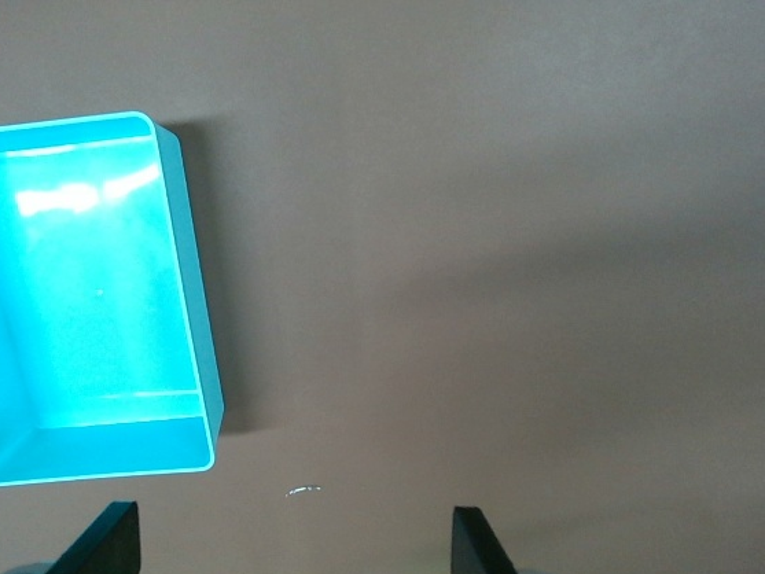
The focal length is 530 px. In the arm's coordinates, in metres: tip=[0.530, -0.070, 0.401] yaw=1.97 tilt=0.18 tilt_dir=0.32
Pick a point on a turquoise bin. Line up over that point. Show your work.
Turquoise bin: pixel (198, 289)
Where the gripper would land: (324, 291)
Gap right in the picture ≈ -0.124 m
Gap up in the picture ≈ 0.011 m
Picture right, in the arm's axes = (cos(yaw), sin(yaw)) = (cos(1.97), sin(1.97)) = (-0.389, 0.921)
Picture up, in the arm's axes = (-sin(yaw), cos(yaw)) = (-0.921, -0.389)
Move = gap right × picture right + gap up × picture up = -0.124 × (-0.389, 0.921) + 0.011 × (-0.921, -0.389) = (0.038, -0.118) m
Goal = tip + move = (0.530, -0.070) + (0.038, -0.118) = (0.568, -0.188) m
Length of the move = √(0.038² + (-0.118)²) = 0.124 m
Lined up before moving (within 0.02 m)? 0.124 ≥ 0.02, so no
